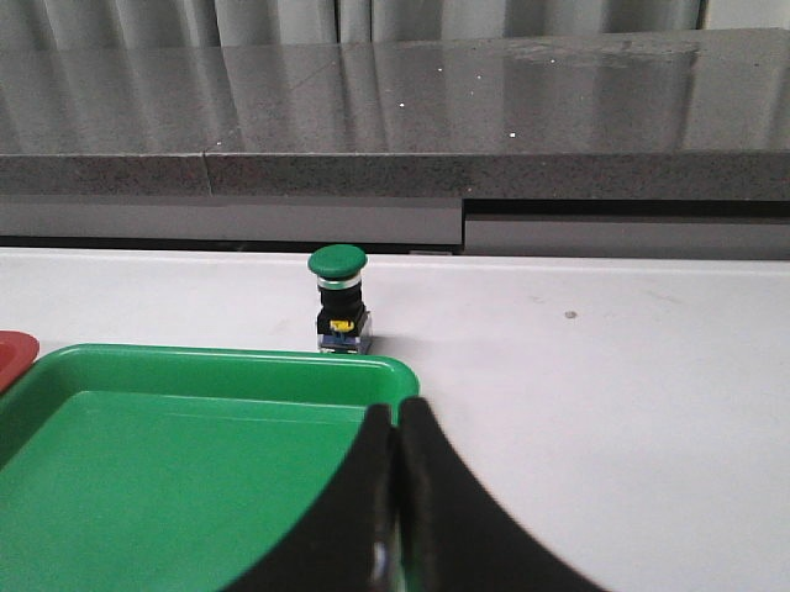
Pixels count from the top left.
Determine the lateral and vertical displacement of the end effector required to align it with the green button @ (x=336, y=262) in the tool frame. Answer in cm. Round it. Left by 4 centimetres, down by 5 centimetres.
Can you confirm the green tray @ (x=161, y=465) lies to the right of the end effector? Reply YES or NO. NO.
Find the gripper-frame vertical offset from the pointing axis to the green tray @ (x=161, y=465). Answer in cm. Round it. Down by 15 centimetres.
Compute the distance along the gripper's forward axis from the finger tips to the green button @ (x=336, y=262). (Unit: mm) 269 millimetres.
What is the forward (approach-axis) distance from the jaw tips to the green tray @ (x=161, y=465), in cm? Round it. 19 centimetres.
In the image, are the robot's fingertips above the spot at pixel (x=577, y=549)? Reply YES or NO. YES.
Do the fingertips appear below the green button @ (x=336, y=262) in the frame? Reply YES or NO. YES.
